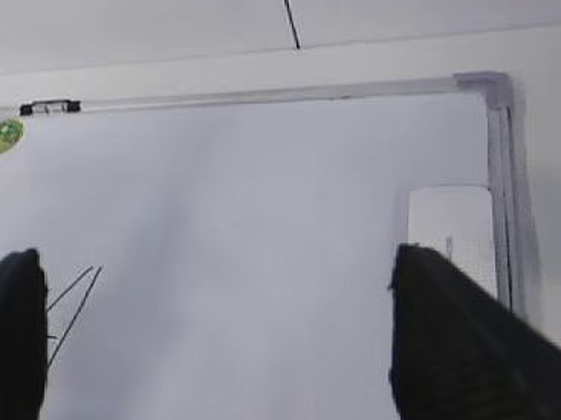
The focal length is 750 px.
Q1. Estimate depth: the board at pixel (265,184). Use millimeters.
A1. Roughly 690 millimeters from the viewpoint.

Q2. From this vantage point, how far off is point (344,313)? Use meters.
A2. Close to 0.588 meters.

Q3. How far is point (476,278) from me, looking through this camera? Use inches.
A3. About 21.5 inches.

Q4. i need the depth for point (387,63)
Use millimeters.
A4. 761 millimeters, roughly.

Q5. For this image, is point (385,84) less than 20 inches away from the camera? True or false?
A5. False.

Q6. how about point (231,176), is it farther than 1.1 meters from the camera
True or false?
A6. False.

